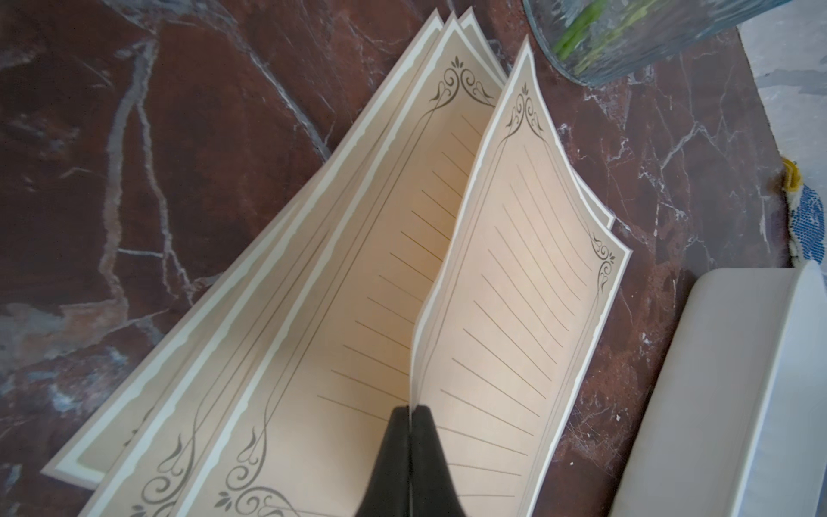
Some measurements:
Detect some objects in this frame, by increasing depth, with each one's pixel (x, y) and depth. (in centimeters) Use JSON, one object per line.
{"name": "green plant stem", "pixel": [575, 32], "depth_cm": 17.0}
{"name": "clear glass vase", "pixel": [592, 42], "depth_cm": 17.1}

